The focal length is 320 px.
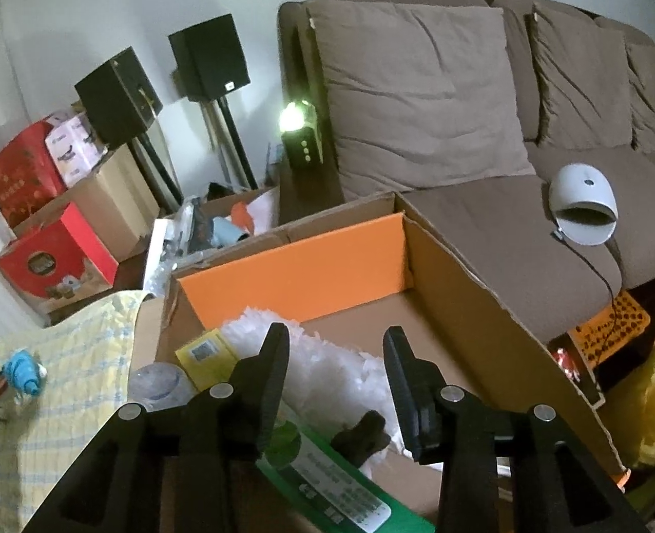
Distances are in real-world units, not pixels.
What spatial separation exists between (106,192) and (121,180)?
97 millimetres

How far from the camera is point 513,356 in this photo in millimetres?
190

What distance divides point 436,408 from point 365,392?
0.13m

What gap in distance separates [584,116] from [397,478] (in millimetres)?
1103

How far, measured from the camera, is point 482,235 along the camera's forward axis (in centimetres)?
57.6

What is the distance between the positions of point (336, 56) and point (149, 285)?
664mm

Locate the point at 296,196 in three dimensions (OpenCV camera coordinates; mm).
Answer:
(-51, -114, 506)

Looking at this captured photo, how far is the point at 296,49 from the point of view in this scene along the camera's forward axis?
2.494 ft

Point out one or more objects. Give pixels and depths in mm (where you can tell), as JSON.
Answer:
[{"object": "yellow pack", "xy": [205, 355], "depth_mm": 220}, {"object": "cardboard box", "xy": [486, 315], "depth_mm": 214}, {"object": "green pack", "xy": [344, 490], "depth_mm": 144}, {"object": "clear bottle", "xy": [158, 384]}, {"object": "white dome lamp", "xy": [582, 203], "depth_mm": 469}, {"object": "brown sofa", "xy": [445, 113], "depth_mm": 648}]

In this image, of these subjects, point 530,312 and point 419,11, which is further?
point 419,11

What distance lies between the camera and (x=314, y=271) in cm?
31.1

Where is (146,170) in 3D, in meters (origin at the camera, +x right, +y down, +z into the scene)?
(-0.588, -0.300, 0.868)

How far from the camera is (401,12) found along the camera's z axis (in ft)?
1.91

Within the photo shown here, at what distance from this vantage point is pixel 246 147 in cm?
101.5

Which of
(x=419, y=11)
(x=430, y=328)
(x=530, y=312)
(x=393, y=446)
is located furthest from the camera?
(x=419, y=11)

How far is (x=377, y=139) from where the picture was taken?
66.0 cm

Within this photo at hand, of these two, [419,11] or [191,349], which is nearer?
[191,349]

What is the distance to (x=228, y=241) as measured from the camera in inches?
26.01
